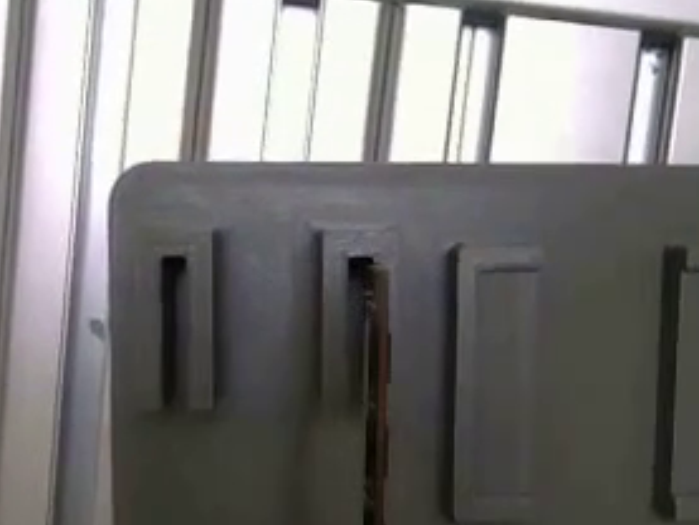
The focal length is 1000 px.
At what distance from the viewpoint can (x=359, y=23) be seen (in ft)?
0.727

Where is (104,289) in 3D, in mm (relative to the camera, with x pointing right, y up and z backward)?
(-54, -6, -219)

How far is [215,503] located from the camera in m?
0.212

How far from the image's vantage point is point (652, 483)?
220 mm

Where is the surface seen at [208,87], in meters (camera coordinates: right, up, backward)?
(-0.031, 0.038, -0.220)

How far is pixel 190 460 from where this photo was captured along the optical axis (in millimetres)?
211

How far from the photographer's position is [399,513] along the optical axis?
0.702 ft

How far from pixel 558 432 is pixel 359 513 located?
4.7 cm

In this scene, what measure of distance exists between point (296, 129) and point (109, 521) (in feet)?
0.316

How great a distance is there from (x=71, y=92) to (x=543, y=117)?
103 millimetres

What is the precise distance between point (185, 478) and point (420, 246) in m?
0.071

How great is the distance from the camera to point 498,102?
223 mm

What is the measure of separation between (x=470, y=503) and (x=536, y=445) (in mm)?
21

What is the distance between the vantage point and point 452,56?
0.732 feet

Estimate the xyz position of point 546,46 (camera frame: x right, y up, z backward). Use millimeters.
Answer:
(42, 46, -224)

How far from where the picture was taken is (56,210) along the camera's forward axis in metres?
0.217

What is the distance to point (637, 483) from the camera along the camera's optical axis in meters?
0.219

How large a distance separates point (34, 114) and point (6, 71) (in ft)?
0.035
